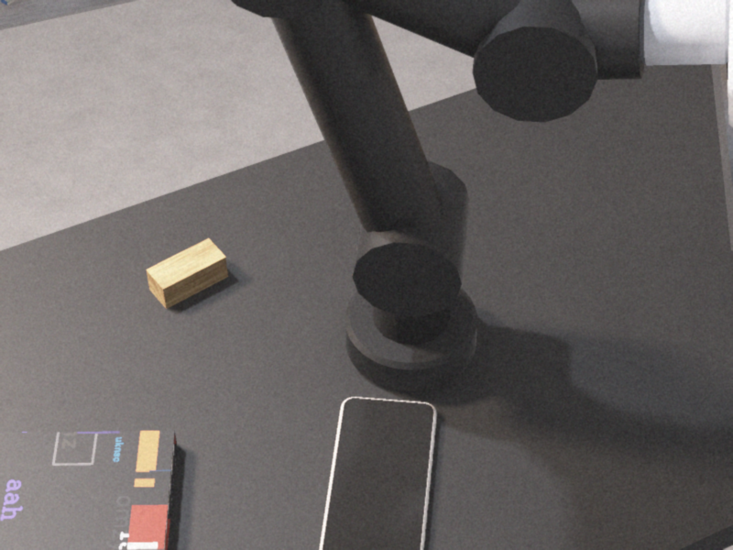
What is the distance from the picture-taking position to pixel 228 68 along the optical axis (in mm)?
2902

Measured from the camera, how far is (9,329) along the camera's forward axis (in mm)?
1276

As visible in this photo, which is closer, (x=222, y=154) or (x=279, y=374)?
(x=279, y=374)

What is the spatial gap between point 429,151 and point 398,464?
0.362 m

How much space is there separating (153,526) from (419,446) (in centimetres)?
21.2

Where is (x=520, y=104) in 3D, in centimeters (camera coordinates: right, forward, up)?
(10.3, 102.3, 11.4)

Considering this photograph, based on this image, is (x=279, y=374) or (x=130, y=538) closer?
(x=130, y=538)

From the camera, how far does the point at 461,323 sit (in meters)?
1.229

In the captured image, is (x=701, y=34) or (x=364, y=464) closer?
(x=701, y=34)

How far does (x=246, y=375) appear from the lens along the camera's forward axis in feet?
4.069

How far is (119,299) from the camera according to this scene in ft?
4.259

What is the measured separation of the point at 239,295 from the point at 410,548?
29.3cm

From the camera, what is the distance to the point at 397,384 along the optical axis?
1218 millimetres

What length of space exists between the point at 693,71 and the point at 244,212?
0.468 m

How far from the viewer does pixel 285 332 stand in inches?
50.03

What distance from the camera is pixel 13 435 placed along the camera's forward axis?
1177 millimetres

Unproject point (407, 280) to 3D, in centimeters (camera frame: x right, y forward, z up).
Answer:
(3.0, 113.9, -0.4)
